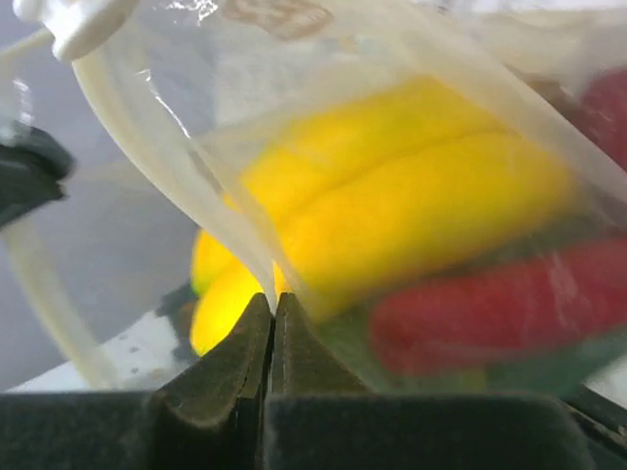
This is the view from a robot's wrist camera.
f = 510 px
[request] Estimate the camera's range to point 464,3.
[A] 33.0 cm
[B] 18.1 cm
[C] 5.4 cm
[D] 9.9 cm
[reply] [A]
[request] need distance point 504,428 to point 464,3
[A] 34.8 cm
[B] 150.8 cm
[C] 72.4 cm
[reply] [A]
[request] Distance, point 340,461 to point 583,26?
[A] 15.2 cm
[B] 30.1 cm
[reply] [B]
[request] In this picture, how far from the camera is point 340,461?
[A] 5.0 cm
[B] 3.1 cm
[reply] [B]
